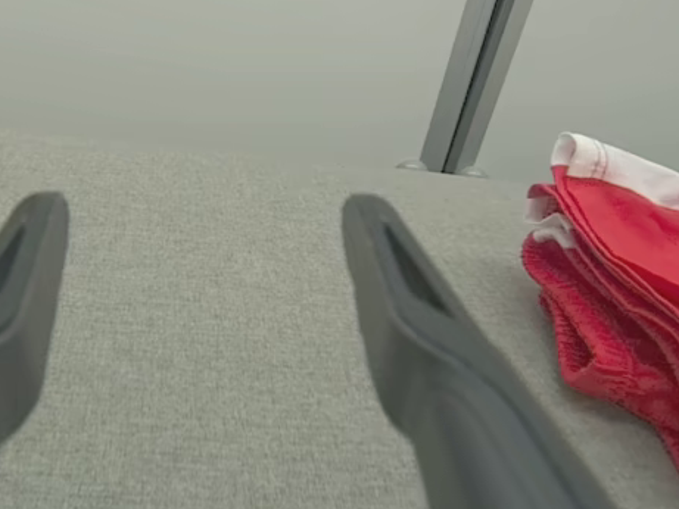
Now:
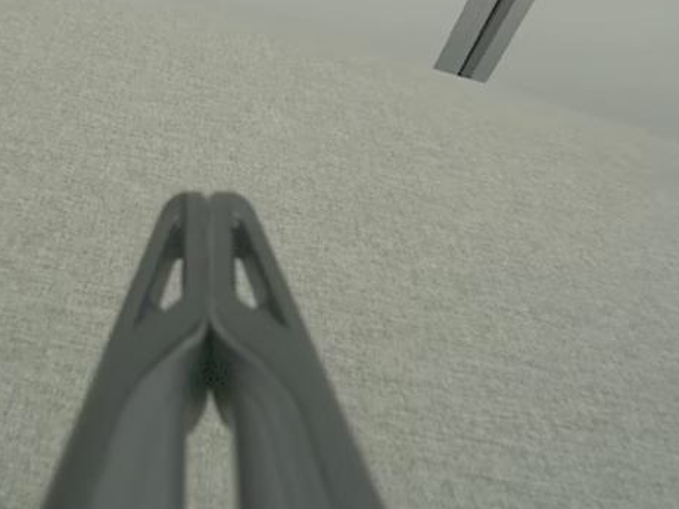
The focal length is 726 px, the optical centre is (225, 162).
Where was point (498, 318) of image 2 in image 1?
hidden
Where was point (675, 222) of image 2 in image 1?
hidden
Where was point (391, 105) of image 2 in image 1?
hidden
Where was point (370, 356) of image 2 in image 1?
out of view
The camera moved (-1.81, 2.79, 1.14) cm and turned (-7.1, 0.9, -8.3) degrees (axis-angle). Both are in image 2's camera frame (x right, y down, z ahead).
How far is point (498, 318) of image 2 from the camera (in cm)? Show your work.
Same point in image 1: hidden, so can't triangulate
Estimated depth ≈ 26.5 cm
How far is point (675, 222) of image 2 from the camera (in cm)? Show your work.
Same point in image 1: hidden, so can't triangulate
Estimated depth ≈ 36.5 cm
